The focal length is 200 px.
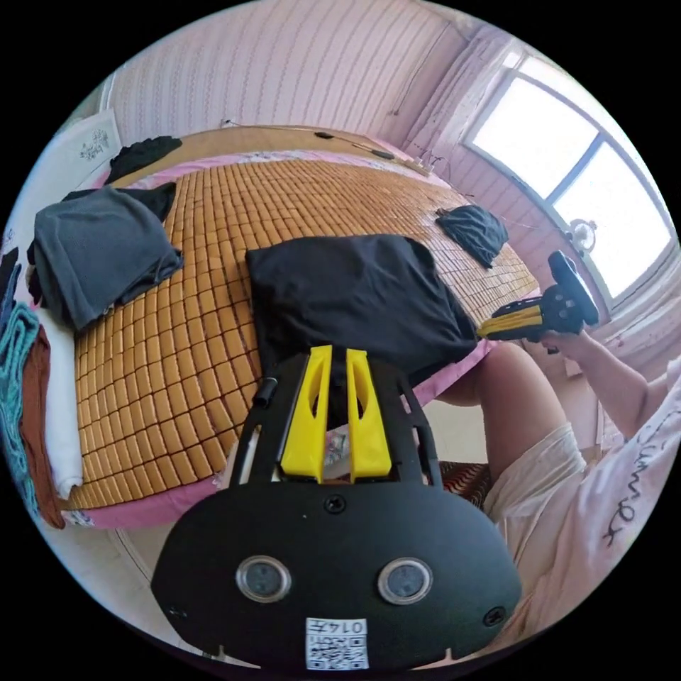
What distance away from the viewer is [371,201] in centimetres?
46.7

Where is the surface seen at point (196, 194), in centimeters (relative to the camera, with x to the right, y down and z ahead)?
(-34.7, -35.7, 30.6)

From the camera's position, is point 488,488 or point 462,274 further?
point 462,274

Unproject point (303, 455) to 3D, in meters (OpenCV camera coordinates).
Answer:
(-0.014, 0.038, 0.063)

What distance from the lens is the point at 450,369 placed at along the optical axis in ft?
1.040

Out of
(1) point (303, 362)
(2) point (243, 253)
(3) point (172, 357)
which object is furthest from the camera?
(2) point (243, 253)

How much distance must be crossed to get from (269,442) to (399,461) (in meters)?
0.047

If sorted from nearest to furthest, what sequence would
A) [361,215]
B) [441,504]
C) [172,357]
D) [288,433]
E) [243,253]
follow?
[441,504] < [288,433] < [172,357] < [243,253] < [361,215]

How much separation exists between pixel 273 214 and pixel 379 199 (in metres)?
0.331

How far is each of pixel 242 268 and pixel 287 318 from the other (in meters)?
0.127

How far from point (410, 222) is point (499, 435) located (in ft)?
1.814

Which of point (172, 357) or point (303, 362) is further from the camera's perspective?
point (172, 357)

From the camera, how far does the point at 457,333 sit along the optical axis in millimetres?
308

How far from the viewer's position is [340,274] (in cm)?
25.4

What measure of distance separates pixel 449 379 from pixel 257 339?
1.003 ft

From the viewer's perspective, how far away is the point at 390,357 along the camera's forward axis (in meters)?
0.255

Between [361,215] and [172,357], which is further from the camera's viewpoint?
[361,215]

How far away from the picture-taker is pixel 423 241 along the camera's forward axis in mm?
445

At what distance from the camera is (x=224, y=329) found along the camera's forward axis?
21.9 cm

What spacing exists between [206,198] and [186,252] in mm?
188

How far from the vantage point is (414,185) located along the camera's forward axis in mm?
672

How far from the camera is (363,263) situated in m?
0.263

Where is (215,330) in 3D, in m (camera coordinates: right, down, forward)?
(-0.158, -0.019, 0.214)
